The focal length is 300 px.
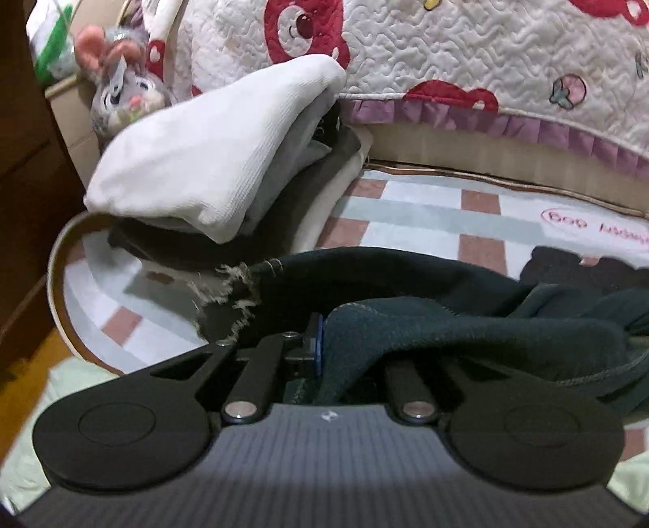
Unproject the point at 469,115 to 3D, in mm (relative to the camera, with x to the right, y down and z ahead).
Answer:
(247, -240, 445)

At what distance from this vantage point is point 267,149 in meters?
0.247

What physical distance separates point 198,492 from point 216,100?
1.179 ft

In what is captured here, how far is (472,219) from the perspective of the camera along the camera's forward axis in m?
0.421

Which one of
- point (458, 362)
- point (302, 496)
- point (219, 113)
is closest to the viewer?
point (302, 496)

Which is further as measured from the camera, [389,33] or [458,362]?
[389,33]

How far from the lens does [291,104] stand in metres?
0.282

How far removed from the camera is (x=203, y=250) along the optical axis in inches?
11.46

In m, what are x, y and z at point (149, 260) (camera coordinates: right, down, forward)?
(-0.222, 0.010, 0.331)

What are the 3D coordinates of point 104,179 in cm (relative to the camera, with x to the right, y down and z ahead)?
(-26.1, -8.6, 27.6)

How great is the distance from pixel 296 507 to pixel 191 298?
0.372 meters

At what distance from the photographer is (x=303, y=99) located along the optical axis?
0.983 ft

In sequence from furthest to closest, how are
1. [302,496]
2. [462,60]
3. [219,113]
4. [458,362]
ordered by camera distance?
[462,60], [219,113], [458,362], [302,496]

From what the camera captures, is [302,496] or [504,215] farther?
[504,215]

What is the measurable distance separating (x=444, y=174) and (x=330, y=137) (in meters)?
0.246

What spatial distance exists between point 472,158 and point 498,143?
60 mm

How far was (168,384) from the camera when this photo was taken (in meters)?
0.064

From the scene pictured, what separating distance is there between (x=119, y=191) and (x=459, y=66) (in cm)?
52.1

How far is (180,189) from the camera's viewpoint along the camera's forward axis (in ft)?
0.743

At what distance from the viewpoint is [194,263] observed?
11.54 inches

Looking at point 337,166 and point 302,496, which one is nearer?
point 302,496

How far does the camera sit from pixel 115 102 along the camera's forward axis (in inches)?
17.81

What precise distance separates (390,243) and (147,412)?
1.235 ft
